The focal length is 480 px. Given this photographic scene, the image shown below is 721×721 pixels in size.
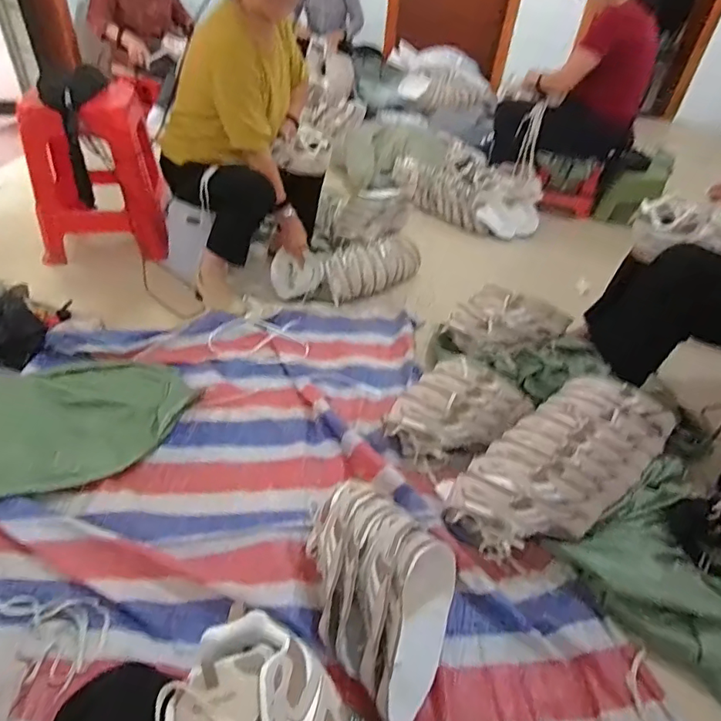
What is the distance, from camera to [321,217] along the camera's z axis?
172.0 centimetres

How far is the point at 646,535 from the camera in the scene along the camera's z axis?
93.2 cm

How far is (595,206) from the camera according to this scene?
205.0 centimetres

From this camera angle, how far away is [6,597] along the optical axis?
2.639 ft

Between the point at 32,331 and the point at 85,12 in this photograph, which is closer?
the point at 32,331

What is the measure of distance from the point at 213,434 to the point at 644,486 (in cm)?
91.1

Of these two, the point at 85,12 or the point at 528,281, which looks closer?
the point at 528,281

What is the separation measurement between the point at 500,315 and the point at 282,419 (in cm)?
61.7

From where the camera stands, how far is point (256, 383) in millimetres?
1209

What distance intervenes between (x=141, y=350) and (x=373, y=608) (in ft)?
2.749

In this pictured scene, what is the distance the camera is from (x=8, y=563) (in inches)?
32.73

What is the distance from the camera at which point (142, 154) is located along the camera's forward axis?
4.707 feet

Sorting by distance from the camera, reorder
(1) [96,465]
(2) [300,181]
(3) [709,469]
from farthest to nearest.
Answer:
(2) [300,181] → (3) [709,469] → (1) [96,465]

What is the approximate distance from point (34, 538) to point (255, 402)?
0.495 metres

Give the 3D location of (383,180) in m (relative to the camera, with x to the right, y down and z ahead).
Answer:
(0.098, -0.765, 2.016)

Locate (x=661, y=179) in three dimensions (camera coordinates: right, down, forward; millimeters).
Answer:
(1264, -765, 2018)

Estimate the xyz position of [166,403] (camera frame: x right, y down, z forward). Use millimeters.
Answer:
(-448, 98, 1112)

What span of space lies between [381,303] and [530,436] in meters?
0.655

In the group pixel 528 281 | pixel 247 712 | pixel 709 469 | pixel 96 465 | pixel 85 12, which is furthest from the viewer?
pixel 85 12

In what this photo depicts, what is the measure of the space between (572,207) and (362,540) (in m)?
1.831

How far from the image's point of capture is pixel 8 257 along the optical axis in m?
1.662

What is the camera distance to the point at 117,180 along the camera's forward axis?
4.766 ft

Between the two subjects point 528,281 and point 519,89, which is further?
point 519,89
